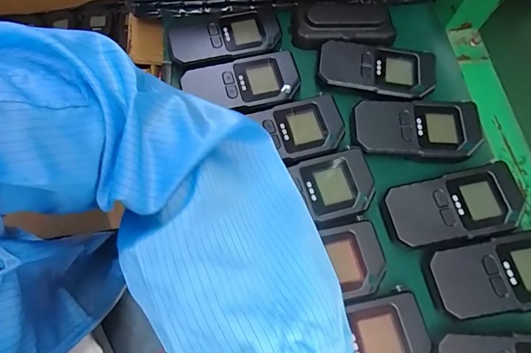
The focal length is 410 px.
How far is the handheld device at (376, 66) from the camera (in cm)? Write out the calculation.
Endpoints: (318, 64), (435, 80)
Actual size ≈ 12.1 cm
Apparent size = √((435 - 318)² + (80 - 64)²) = 118 px
Depth = focal length · actual size / apparent size = 410 · 12.1 / 118 = 42.0 cm
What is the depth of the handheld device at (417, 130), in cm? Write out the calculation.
Endpoints: (353, 129), (481, 132)
Actual size ≈ 12.3 cm
Apparent size = √((481 - 353)² + (132 - 129)²) = 128 px
Depth = focal length · actual size / apparent size = 410 · 12.3 / 128 = 39.4 cm
